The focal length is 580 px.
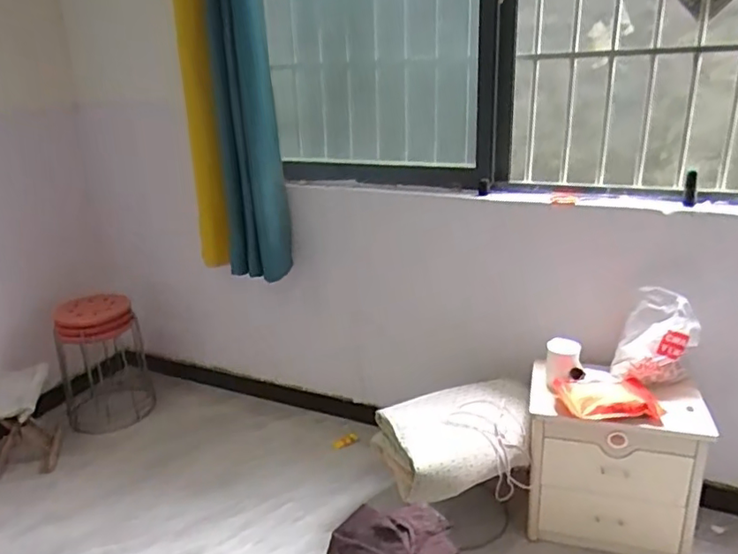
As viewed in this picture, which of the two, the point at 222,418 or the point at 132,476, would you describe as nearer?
the point at 132,476

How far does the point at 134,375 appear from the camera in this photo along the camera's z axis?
2.537 meters

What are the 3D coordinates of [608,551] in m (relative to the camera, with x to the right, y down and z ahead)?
(0.683, 0.784, 1.657)

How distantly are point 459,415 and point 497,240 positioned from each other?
0.574 meters

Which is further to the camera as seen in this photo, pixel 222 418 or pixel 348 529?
pixel 222 418

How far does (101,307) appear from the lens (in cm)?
209.2

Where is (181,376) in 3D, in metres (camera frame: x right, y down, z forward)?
(-0.824, 0.436, 2.553)

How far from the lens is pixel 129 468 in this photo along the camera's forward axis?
2080 millimetres

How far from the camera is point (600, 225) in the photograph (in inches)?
65.65

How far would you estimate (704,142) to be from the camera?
2.250 metres

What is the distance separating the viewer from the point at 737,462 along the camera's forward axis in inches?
69.89

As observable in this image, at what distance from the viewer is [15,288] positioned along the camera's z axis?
6.845 ft

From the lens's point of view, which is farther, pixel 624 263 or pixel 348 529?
pixel 624 263

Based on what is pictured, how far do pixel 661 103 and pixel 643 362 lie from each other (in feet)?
4.140

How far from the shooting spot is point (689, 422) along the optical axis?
1.454 metres

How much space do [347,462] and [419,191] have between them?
3.237 ft

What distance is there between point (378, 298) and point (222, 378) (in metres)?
0.775

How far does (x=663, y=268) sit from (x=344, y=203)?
1.024 meters

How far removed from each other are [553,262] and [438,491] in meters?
0.797

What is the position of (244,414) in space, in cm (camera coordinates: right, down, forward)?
(-50.7, 55.8, 236.3)

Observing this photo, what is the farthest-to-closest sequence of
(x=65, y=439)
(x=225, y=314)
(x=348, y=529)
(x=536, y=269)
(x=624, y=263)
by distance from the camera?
1. (x=225, y=314)
2. (x=65, y=439)
3. (x=536, y=269)
4. (x=624, y=263)
5. (x=348, y=529)

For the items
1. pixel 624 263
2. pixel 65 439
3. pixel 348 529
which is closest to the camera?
pixel 348 529

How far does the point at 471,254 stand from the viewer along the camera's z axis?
77.89 inches
